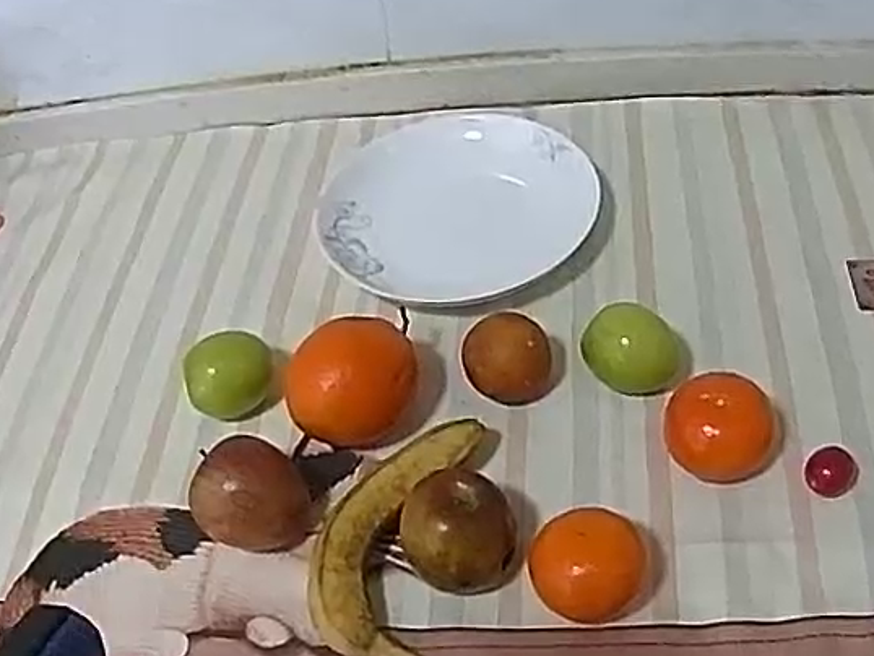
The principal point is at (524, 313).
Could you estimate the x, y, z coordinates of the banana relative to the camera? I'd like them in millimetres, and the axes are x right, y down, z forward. (-93, 152, 516)
